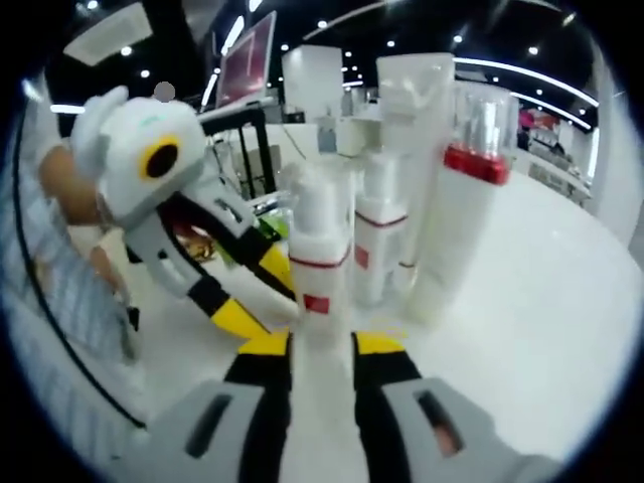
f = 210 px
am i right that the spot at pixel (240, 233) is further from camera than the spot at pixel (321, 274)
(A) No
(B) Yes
B
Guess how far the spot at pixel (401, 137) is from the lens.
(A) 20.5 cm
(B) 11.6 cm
B
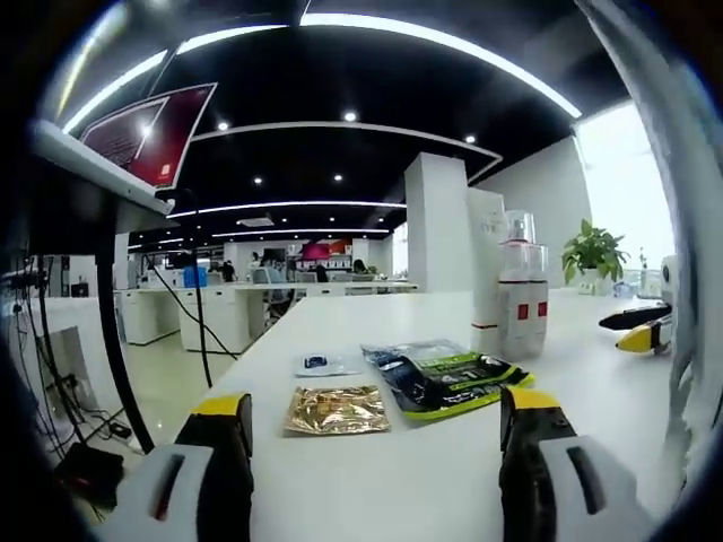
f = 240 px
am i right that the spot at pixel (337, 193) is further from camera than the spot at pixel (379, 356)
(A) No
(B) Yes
B
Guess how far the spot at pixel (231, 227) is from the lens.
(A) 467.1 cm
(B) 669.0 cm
A
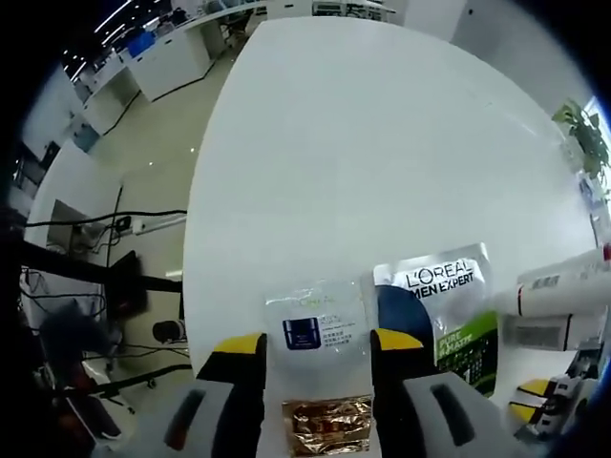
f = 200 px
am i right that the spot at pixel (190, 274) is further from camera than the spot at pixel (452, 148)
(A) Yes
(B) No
B
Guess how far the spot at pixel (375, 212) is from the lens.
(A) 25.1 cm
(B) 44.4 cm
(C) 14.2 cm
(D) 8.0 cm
C
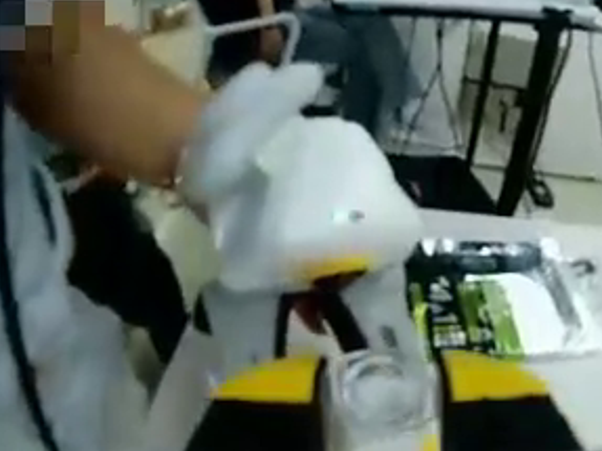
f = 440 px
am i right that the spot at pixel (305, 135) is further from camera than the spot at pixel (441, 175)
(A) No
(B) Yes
A
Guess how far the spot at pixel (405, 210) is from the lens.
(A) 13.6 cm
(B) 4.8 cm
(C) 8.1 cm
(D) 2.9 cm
A
